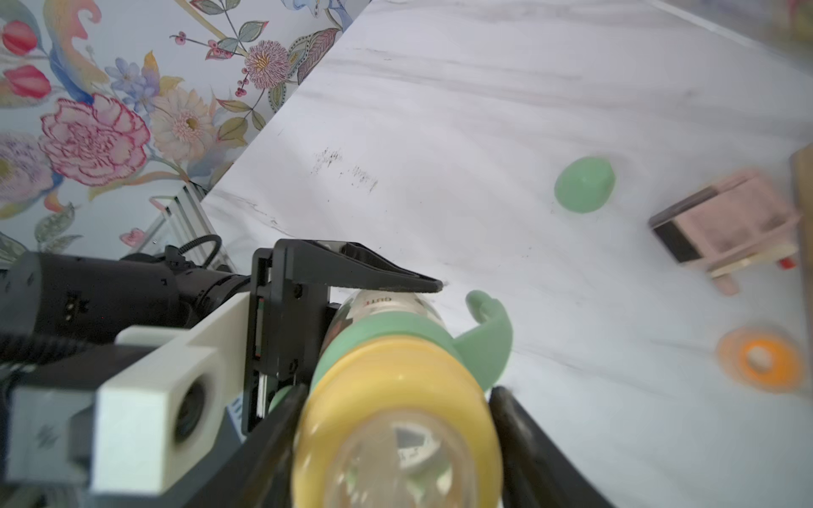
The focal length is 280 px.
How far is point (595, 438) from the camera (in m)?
0.308
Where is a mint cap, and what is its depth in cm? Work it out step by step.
Pixel: (584, 184)
Edge pixels: (568, 166), (605, 202)
Apparent size = sqrt((605 - 568)**2 + (202 - 166)**2) = 52 px
Real size ~ 5.7 cm
Distance = focal length * real size / apparent size = 280 * 5.7 / 52 = 30.7 cm
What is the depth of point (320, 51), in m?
0.608
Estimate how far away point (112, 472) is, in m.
0.072
